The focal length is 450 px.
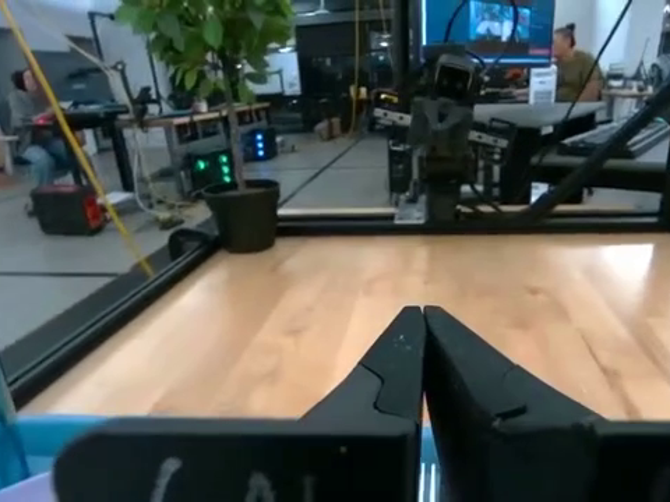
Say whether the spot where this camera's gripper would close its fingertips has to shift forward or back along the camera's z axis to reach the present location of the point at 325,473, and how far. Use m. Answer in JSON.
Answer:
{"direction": "back", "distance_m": 0.071}

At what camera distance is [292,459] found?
36mm

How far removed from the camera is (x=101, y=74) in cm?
435.5

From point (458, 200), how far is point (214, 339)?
45.3 cm

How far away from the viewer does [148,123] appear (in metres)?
4.768

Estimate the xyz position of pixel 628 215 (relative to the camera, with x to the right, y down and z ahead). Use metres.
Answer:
(0.486, -0.059, 0.701)

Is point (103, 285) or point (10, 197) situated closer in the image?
point (103, 285)

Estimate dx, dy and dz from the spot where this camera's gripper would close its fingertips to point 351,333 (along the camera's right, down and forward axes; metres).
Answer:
(-0.003, 0.066, 0.360)

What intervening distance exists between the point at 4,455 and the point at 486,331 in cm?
38.8

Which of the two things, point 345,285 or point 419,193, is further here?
point 419,193

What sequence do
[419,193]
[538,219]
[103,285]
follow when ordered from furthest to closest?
1. [103,285]
2. [419,193]
3. [538,219]

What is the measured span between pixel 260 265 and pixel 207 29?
0.321 m

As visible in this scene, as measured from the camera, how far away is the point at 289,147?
5694mm

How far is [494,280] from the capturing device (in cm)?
55.5

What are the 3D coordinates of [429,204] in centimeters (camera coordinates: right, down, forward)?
(15.8, -7.8, 74.5)

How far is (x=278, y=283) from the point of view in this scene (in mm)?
608

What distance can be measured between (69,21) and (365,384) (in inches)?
236.59

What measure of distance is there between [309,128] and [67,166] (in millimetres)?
2496

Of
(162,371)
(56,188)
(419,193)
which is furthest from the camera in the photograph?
(56,188)

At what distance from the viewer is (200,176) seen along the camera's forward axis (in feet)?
16.600

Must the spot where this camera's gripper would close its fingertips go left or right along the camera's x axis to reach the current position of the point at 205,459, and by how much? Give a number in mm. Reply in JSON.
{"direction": "left", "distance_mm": 31}

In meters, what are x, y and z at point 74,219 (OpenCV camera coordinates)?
(-2.146, -0.261, 3.953)

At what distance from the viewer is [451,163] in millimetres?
698

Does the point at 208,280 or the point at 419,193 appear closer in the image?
the point at 208,280

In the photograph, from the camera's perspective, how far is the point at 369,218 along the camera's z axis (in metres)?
0.805

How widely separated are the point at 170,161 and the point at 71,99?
109.9cm

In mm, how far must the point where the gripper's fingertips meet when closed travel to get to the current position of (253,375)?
335
